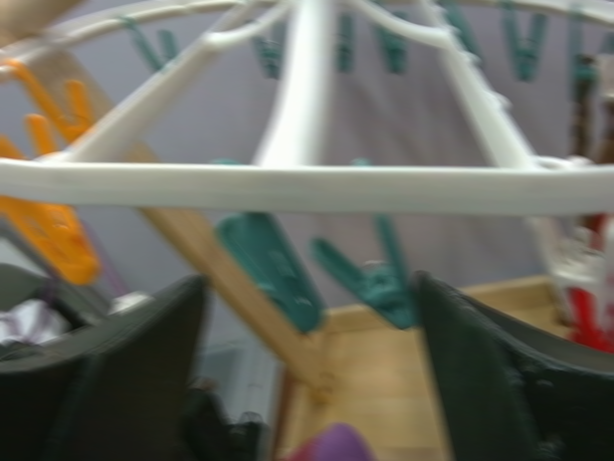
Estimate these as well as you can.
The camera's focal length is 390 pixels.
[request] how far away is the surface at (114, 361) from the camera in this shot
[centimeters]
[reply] 8.0
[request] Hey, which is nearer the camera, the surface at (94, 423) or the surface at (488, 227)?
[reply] surface at (94, 423)
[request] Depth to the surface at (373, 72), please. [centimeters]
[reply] 46.4
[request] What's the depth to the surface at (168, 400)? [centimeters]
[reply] 10.9
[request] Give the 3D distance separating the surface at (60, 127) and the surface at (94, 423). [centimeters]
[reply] 27.7
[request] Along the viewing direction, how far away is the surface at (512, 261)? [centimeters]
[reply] 59.8
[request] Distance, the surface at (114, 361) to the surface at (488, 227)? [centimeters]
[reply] 58.0
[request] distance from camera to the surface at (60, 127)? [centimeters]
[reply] 28.5
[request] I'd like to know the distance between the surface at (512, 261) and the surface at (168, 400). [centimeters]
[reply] 60.6
